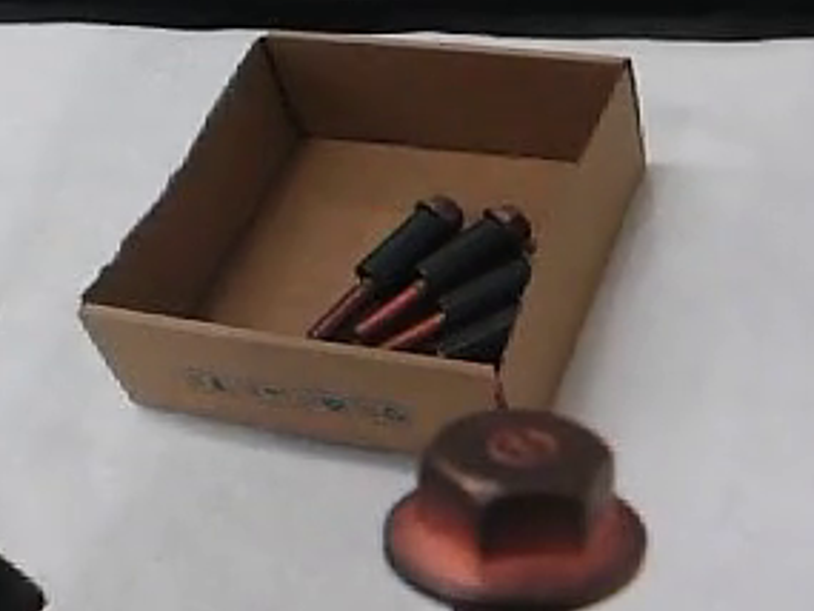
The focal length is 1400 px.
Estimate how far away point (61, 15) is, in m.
0.69
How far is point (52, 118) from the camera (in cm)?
61.2
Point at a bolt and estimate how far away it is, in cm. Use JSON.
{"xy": [515, 532], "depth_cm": 9.7}
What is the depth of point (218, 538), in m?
0.45
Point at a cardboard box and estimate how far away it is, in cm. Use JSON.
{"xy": [329, 132], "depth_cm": 56.6}
